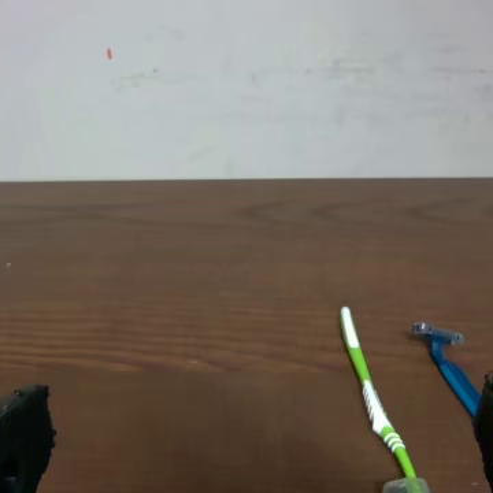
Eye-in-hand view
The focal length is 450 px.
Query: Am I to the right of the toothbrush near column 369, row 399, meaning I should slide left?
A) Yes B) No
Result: B
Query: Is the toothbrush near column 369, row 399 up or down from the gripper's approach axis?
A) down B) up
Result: A
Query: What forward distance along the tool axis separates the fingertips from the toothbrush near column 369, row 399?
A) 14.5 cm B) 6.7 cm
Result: A
